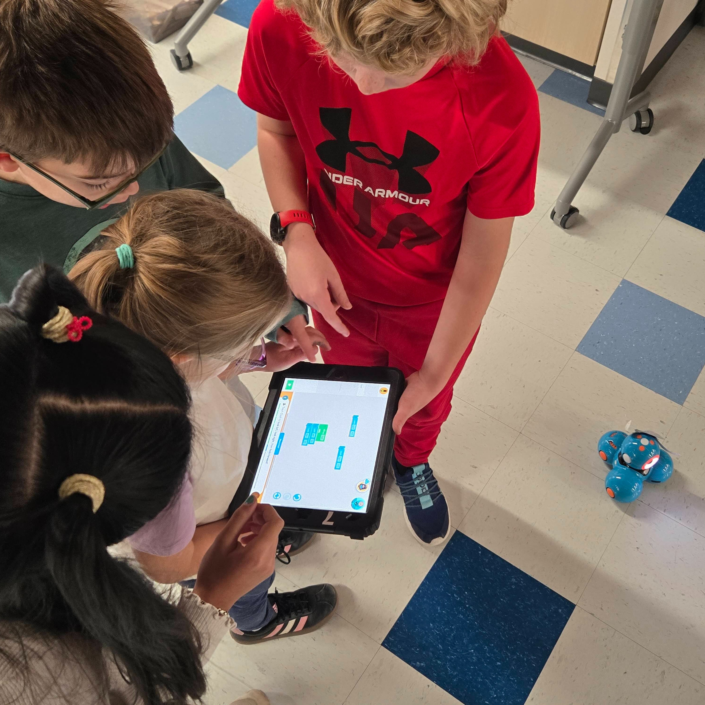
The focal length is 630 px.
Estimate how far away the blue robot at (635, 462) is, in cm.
154.5
